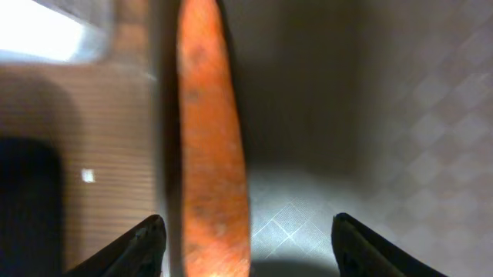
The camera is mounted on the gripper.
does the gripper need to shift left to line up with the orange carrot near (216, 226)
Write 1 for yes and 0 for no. 1
